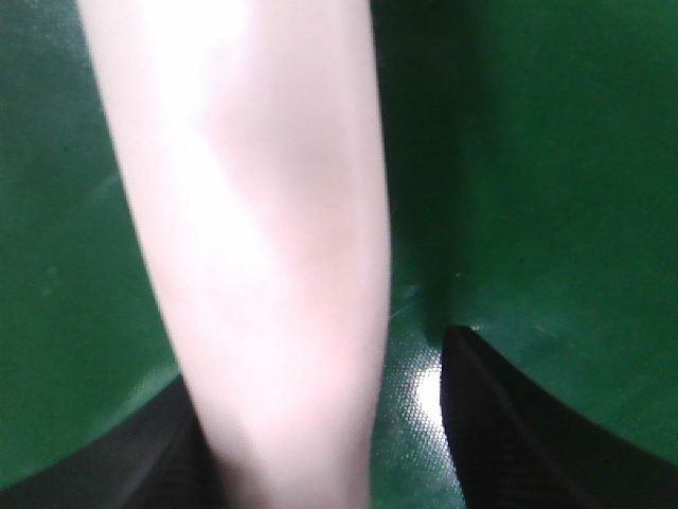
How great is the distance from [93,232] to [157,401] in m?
0.073

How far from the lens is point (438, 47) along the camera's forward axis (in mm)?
122

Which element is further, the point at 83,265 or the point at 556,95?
the point at 83,265

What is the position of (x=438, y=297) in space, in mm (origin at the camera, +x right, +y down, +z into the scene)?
(27, 16, 140)

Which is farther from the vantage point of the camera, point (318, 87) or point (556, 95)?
point (556, 95)

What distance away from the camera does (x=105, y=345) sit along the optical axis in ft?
0.499

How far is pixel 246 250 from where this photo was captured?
0.246 ft

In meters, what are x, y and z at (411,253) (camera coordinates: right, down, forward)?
(0.019, 0.004, 0.137)

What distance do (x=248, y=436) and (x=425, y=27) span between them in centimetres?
9.5

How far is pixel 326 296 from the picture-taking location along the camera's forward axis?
80 mm

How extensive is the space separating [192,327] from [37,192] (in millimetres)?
86

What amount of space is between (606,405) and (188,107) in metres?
0.136

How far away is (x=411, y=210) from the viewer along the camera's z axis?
0.134 metres

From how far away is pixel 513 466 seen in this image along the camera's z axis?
7.8 centimetres

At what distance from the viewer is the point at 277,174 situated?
0.237 feet

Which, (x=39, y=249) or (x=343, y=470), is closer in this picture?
(x=343, y=470)

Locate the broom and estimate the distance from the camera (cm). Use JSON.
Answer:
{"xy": [266, 233], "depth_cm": 7.5}

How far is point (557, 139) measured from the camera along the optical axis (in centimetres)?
12.6
